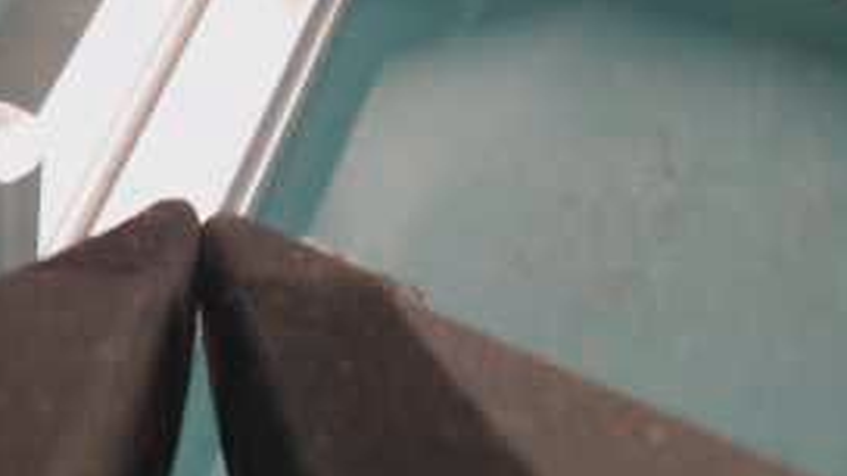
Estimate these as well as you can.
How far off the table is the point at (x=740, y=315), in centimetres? 0.0 centimeters
